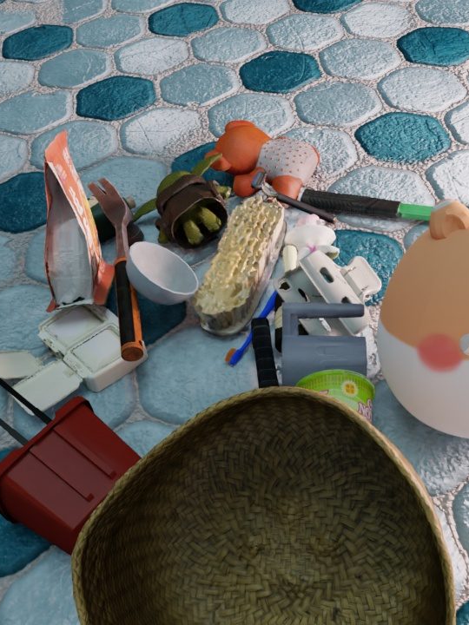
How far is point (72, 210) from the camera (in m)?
1.07
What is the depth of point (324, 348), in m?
0.95
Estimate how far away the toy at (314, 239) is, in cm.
120.3
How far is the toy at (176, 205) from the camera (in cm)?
125.1
